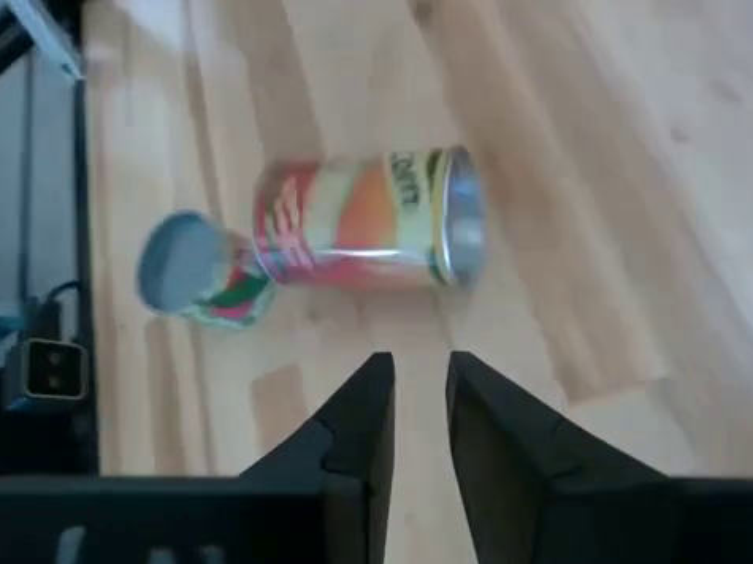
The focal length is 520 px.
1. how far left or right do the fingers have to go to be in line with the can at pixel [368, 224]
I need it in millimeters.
13 mm to the left
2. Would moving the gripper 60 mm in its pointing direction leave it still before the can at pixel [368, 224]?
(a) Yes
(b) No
a
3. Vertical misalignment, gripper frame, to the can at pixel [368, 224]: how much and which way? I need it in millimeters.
2 mm up
